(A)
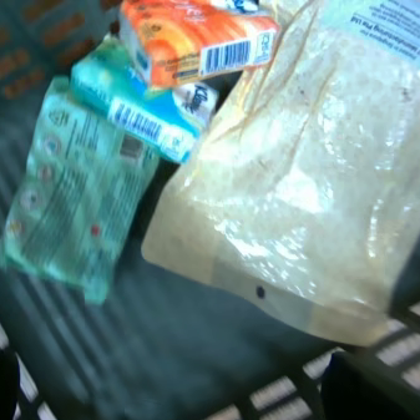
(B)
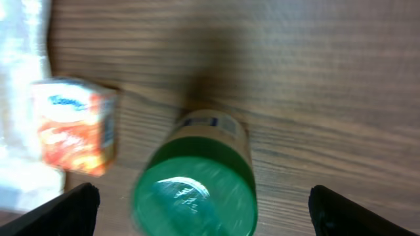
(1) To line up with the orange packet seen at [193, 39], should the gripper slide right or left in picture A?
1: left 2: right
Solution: 2: right
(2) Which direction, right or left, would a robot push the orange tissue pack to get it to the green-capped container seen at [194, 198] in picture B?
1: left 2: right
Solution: 2: right
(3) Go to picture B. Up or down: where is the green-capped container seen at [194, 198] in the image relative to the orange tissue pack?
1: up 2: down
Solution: 2: down
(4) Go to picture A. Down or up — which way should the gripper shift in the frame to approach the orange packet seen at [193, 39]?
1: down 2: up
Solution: 2: up
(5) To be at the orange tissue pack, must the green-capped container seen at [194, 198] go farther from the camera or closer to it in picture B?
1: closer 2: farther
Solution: 2: farther
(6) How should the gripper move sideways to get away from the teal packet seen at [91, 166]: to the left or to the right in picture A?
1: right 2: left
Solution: 1: right
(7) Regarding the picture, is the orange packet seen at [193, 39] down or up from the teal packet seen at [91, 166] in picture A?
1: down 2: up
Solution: 2: up
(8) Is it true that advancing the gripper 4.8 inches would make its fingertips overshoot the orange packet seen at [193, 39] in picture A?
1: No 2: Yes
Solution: 1: No
